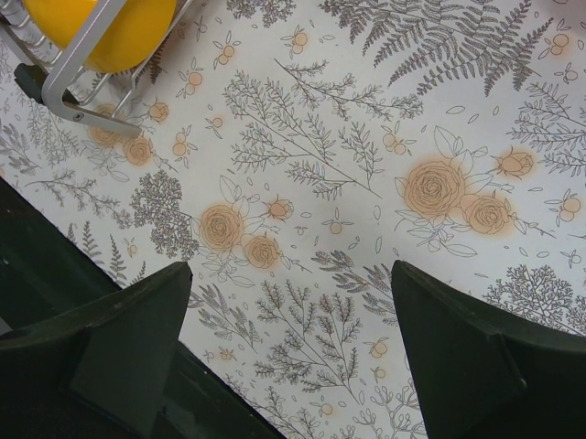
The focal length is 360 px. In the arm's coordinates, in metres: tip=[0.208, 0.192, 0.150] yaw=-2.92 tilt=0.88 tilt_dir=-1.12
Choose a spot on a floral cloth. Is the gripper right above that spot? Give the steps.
Floral cloth: at (328, 141)
Where the gripper would land: (337, 244)
Error right in the picture ≈ -0.008 m
Error up in the picture ≈ 0.080 m
Picture right, in the arm's axes = (cos(yaw), sin(yaw)) = (cos(-2.92), sin(-2.92)) = (-0.976, -0.220)
Picture up, in the arm's axes = (-sin(yaw), cos(yaw)) = (0.220, -0.976)
Move = error right × picture right + error up × picture up = -0.008 × (-0.976, -0.220) + 0.080 × (0.220, -0.976) = (0.025, -0.076) m
Goal = tip + move = (0.208, 0.192) + (0.025, -0.076) = (0.233, 0.116) m
Distance to move = √(0.025² + (-0.076)²) = 0.080 m
Lined up (within 0.02 m)? 0.080 ≥ 0.02, so no
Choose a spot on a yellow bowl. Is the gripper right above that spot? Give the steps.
Yellow bowl: at (137, 31)
Where the gripper would land: (337, 244)
Error right in the picture ≈ -0.125 m
Error up in the picture ≈ 0.146 m
Picture right, in the arm's axes = (cos(yaw), sin(yaw)) = (cos(-2.92), sin(-2.92)) = (-0.976, -0.220)
Picture up, in the arm's axes = (-sin(yaw), cos(yaw)) = (0.220, -0.976)
Move = error right × picture right + error up × picture up = -0.125 × (-0.976, -0.220) + 0.146 × (0.220, -0.976) = (0.154, -0.115) m
Goal = tip + move = (0.208, 0.192) + (0.154, -0.115) = (0.362, 0.077) m
Distance to move = √(0.154² + (-0.115)²) = 0.192 m
Lined up (within 0.02 m)? 0.192 ≥ 0.02, so no
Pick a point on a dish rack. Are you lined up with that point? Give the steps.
Dish rack: at (46, 81)
Where the gripper would land: (337, 244)
Error right in the picture ≈ -0.173 m
Error up in the picture ≈ 0.107 m
Picture right, in the arm's axes = (cos(yaw), sin(yaw)) = (cos(-2.92), sin(-2.92)) = (-0.976, -0.220)
Picture up, in the arm's axes = (-sin(yaw), cos(yaw)) = (0.220, -0.976)
Move = error right × picture right + error up × picture up = -0.173 × (-0.976, -0.220) + 0.107 × (0.220, -0.976) = (0.192, -0.066) m
Goal = tip + move = (0.208, 0.192) + (0.192, -0.066) = (0.400, 0.126) m
Distance to move = √(0.192² + (-0.066)²) = 0.203 m
Lined up (within 0.02 m)? 0.203 ≥ 0.02, so no
